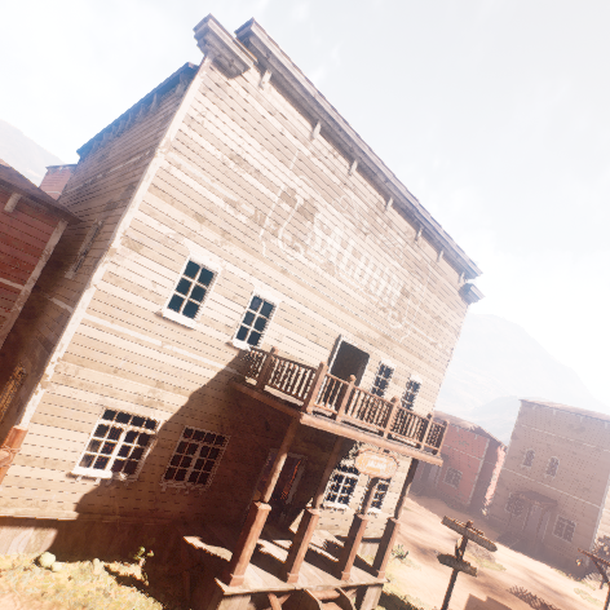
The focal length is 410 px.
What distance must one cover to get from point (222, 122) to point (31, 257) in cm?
580

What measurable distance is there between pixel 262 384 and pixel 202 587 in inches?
178

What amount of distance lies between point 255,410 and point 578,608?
21.6 meters

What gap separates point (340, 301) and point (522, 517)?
29.4m

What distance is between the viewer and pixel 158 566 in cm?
985

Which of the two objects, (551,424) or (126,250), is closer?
(126,250)

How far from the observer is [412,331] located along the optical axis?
15.9m

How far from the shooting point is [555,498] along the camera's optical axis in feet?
97.9

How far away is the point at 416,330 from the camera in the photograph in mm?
16067

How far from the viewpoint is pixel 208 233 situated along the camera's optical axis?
34.2 feet

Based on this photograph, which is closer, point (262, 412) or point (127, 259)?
point (127, 259)

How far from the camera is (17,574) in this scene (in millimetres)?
8087

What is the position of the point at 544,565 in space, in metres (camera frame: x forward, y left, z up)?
(26.49, -16.47, -17.86)

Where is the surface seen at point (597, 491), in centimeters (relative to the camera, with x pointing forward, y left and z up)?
(2781, -2113, -1346)

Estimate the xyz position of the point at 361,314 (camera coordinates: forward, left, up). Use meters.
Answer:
(14.04, -1.96, -0.35)

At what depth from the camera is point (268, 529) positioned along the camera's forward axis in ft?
40.2

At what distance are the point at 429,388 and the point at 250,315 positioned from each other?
40.0 ft

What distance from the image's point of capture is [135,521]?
9.90 meters

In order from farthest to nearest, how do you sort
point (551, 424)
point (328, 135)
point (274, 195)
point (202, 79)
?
point (551, 424)
point (328, 135)
point (274, 195)
point (202, 79)

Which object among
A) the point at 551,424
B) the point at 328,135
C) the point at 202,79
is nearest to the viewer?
the point at 202,79

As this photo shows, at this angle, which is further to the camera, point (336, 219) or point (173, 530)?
point (336, 219)

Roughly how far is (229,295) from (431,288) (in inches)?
351

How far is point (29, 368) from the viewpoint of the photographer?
9.72 metres
